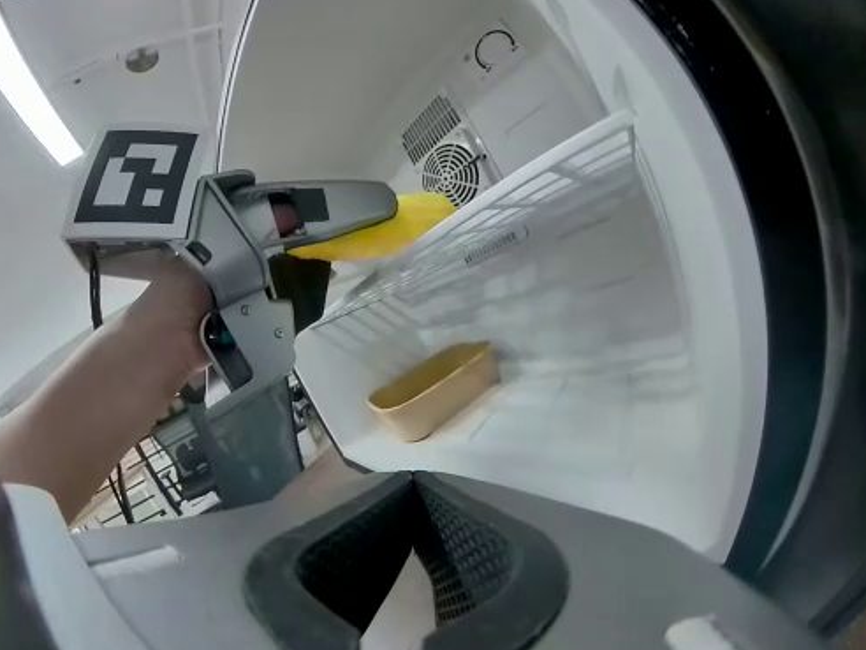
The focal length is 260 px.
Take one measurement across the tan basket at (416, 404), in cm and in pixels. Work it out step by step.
Real size ≈ 14.9 cm
Opposite edges: (385, 423), (493, 356)
Size in the image = √((493 − 385)² + (423 − 356)²) = 127 px
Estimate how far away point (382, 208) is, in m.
0.17
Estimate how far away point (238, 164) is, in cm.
27.7
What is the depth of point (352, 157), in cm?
37.6
